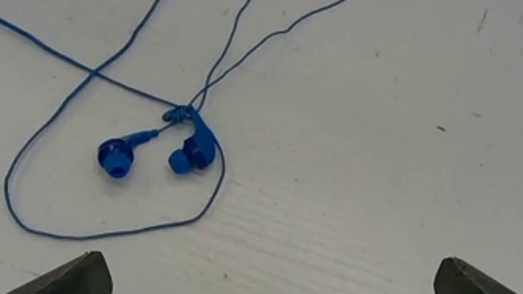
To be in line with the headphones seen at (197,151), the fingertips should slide 4cm left.
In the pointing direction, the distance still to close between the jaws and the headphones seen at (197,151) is 12cm.
